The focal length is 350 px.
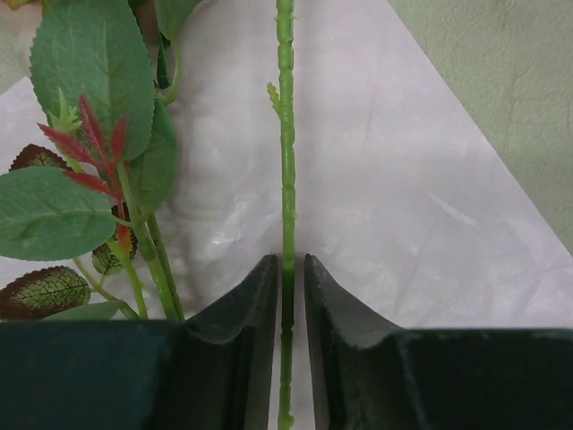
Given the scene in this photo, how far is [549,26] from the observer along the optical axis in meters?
0.149

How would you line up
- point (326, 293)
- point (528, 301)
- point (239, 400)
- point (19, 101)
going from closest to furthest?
point (239, 400) → point (326, 293) → point (19, 101) → point (528, 301)

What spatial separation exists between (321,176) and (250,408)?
0.100 meters

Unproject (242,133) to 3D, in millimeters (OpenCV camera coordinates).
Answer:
(-21, -36, 144)

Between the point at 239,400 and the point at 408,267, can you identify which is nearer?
the point at 239,400

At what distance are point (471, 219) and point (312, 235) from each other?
7.1 centimetres

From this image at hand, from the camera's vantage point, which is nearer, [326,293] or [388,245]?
[326,293]

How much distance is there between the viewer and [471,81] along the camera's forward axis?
0.489ft

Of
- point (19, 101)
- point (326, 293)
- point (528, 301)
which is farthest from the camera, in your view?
point (528, 301)

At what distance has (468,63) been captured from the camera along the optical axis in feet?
0.486

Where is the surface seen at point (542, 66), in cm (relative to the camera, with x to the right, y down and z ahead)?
(10.7, -6.7, 15.0)

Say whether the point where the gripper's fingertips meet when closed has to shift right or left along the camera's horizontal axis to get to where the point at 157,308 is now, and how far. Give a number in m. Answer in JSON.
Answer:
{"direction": "left", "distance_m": 0.055}

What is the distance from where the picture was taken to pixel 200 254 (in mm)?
148

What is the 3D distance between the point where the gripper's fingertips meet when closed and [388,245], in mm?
43

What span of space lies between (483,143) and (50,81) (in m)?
0.160

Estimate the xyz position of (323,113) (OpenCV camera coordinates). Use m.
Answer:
(0.012, -0.044, 0.145)

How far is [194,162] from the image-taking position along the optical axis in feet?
0.472

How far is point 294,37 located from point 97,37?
0.074m

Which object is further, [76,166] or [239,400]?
[76,166]

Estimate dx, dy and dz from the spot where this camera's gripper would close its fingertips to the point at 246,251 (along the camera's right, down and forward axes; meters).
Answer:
(-0.019, -0.005, 0.000)

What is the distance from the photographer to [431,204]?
153 millimetres

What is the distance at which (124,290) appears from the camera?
140 millimetres

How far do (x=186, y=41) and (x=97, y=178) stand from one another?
7.0 cm

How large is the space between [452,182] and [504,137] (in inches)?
1.20

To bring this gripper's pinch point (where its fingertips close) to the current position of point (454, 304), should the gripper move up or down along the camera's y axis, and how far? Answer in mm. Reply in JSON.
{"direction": "down", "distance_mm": 20}

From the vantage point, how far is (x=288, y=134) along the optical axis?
142 millimetres

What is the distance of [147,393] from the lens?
3.0 cm
